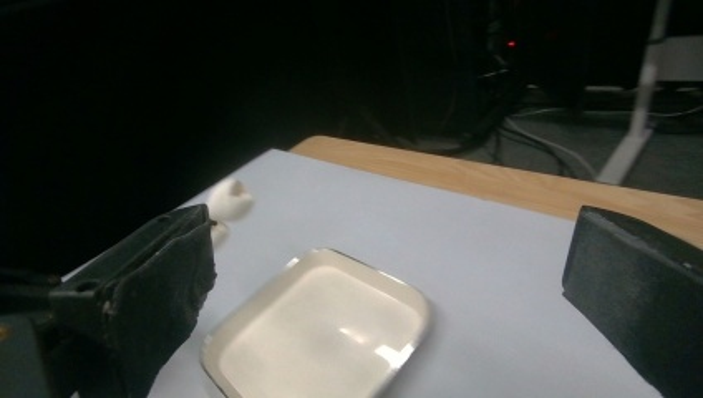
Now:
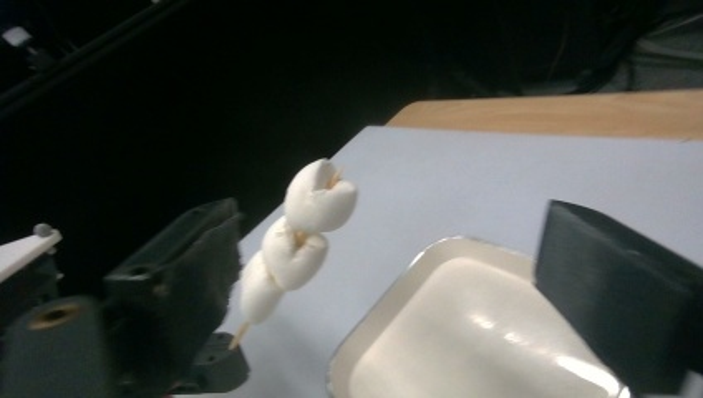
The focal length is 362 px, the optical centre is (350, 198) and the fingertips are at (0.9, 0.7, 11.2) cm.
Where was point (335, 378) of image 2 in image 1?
[208, 353]
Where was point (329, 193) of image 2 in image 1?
[237, 198]
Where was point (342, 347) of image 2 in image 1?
[218, 329]
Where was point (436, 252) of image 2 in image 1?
[307, 260]
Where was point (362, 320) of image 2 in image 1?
[238, 309]
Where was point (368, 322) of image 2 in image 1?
[244, 310]
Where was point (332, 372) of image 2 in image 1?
[206, 348]
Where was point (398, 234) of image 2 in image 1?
[281, 242]
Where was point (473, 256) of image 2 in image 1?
[335, 265]
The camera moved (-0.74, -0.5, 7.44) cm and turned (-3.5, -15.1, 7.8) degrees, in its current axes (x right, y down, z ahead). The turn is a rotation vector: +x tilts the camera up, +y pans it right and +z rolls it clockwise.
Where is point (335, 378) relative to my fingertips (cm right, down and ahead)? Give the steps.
Match in image 1: (208, 353)
Lens distortion: small
Without the rotation = (208, 353) rotated by (3.5, 15.1, -7.8) degrees = (330, 330)
Parallax in y = 330 - 378 = -48 px
Pixels from centre = 330 - 198 = 132 px
Depth = (focal length * move down - pixels from centre * move ahead) / parallax = (362 * (-0.5) - 132 * 7.44) / (-48) = (-181 - 982.08) / (-48) = -1163.08 / (-48) = 24.2 cm
Right of the camera: about -1.0 cm
Down from the camera: about 12.2 cm
Offset = (right, down, depth) - fingertips = (-1.0, 12.2, 24.2) - (0.9, 0.7, 11.2) = (-1.9, 11.5, 13.0) cm
Would the fingertips close on that exact spot? no
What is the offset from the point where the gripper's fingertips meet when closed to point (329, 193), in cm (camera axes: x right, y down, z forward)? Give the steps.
Match in image 1: (237, 198)
Lens distortion: small
Without the rotation = (237, 198) rotated by (3.5, 15.1, -7.8) degrees = (335, 185)
Parallax in y = 185 - 193 = -8 px, too small to triangulate
Estimated depth: about 12.6 cm
Right of the camera = (x - centre x) * depth / focal length = (329 - 350) * 12.6 / 362 = -0.7 cm
Down from the camera = (y - centre y) * depth / focal length = (193 - 198) * 12.6 / 362 = -0.2 cm
Offset = (right, down, depth) - fingertips = (-0.7, -0.2, 12.6) - (0.9, 0.7, 11.2) = (-1.6, -0.9, 1.4) cm
Would the fingertips close on that exact spot? no
